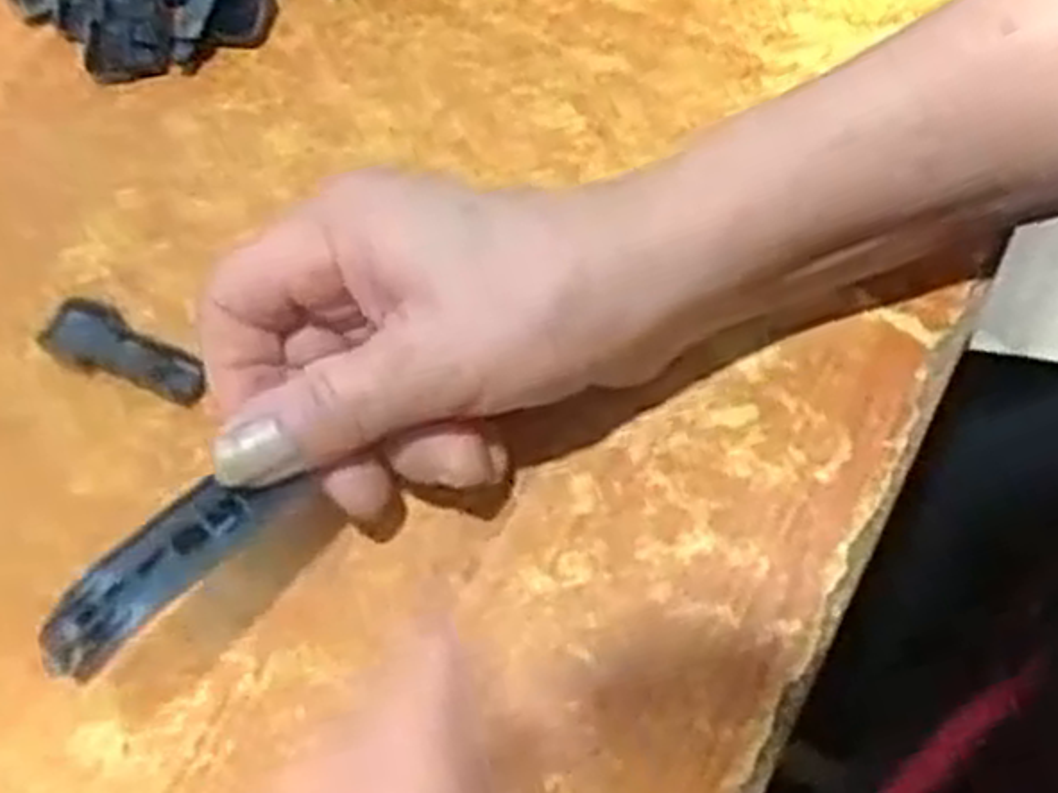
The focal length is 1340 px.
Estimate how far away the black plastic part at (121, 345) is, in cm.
38.1
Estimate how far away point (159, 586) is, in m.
0.309
